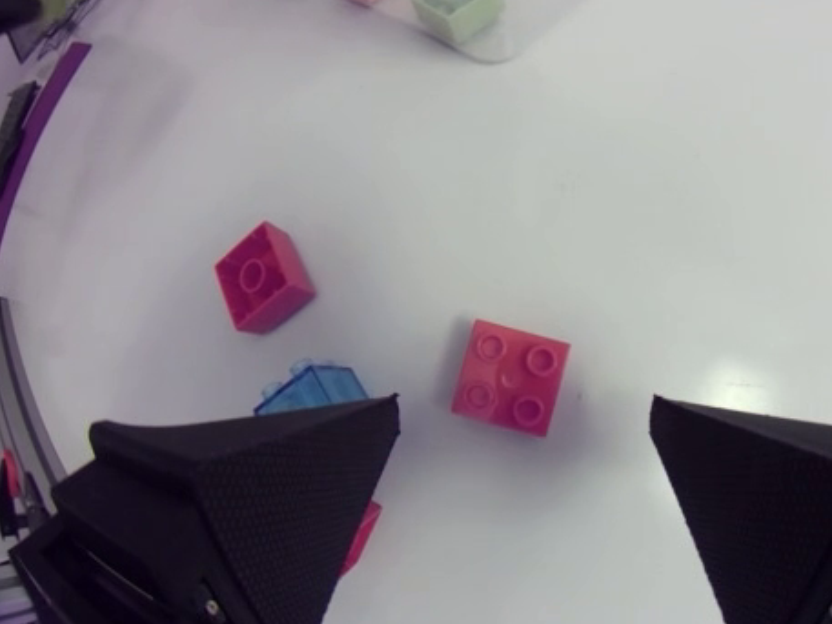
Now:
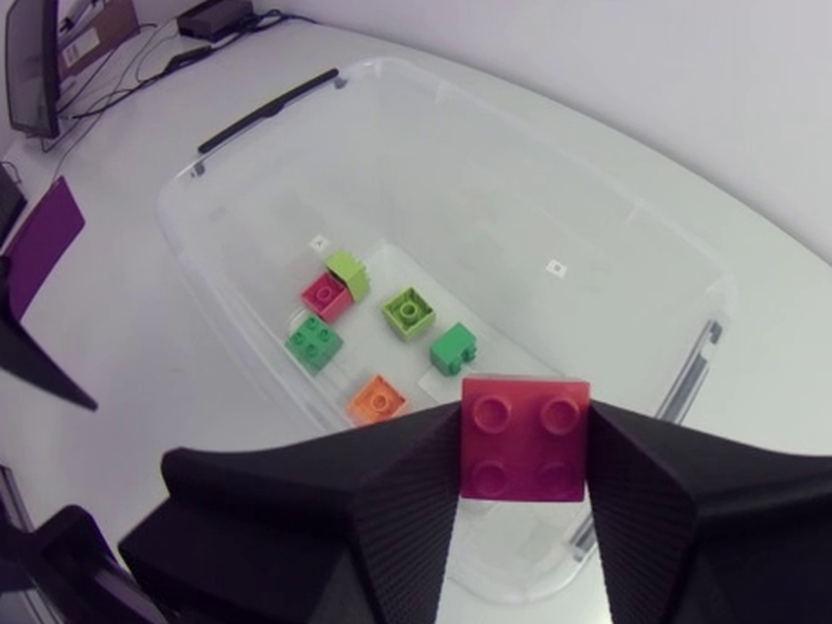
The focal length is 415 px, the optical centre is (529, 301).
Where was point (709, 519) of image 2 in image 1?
on the gripper
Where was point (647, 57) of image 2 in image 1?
out of view
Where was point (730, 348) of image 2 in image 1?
out of view
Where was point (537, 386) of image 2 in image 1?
moved
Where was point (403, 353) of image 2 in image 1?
out of view
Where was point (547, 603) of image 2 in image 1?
[616, 197]
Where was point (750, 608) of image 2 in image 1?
on the gripper
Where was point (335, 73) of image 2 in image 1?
out of view
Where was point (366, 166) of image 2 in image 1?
out of view
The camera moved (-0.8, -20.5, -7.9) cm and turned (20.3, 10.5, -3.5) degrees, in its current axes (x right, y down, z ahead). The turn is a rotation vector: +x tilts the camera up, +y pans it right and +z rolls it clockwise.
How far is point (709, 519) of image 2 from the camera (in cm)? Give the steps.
Match in image 1: it moves with the camera, so can't triangulate
Depth by eye ≈ 3.8 cm
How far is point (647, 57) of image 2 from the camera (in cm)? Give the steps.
Match in image 1: out of view, so can't triangulate
Depth by eye ≈ 44.2 cm
